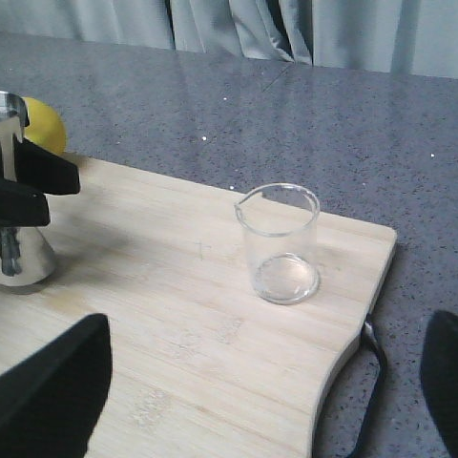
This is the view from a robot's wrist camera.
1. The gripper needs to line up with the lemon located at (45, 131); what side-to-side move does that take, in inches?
7.5 to the left
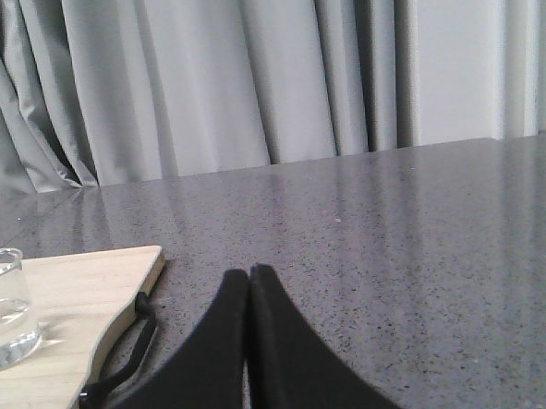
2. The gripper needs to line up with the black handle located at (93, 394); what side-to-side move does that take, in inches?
3.5 to the left
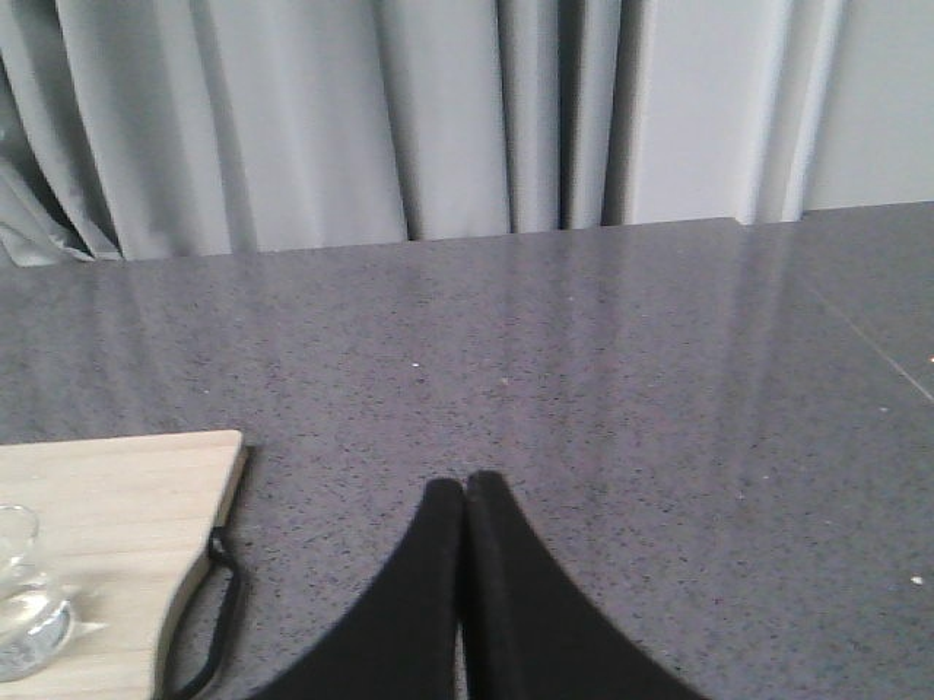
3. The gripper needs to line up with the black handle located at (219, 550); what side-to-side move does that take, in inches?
5.2 to the left
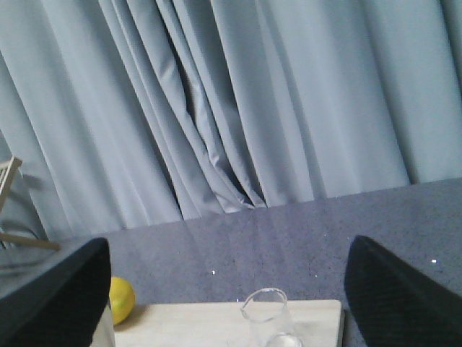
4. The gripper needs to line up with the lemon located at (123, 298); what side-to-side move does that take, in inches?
6.0 to the left
